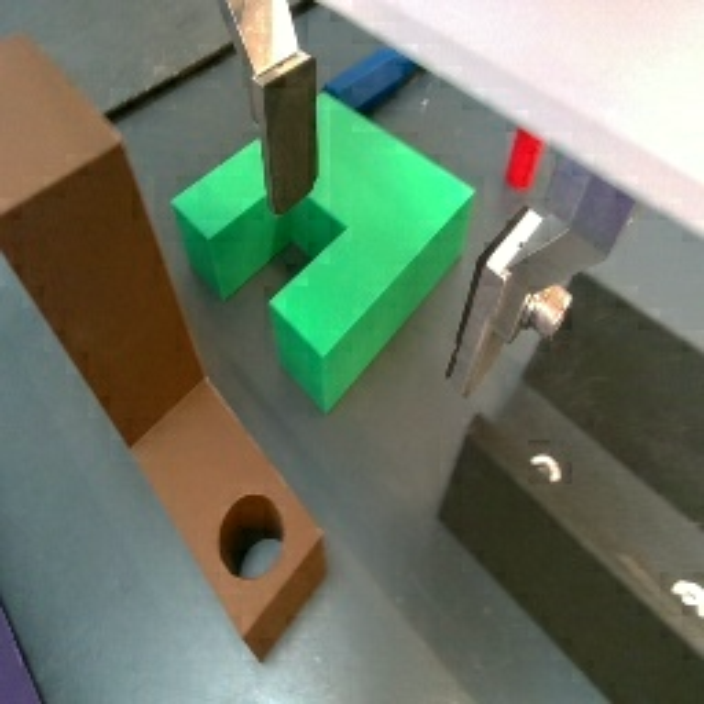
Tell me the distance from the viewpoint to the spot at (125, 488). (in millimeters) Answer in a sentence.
From the lens, the spot at (125, 488) is about 165 mm away.
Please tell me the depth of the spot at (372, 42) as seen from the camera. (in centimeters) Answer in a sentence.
The range from the camera to the spot at (372, 42) is 33.1 cm.
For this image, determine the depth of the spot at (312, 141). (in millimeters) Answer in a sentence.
The spot at (312, 141) lies at roughly 173 mm from the camera.
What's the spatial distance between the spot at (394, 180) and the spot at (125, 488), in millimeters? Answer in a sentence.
The Euclidean distance from the spot at (394, 180) to the spot at (125, 488) measures 153 mm.
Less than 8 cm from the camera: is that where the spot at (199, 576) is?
No
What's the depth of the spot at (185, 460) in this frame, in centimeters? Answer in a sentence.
The depth of the spot at (185, 460) is 13.7 cm.
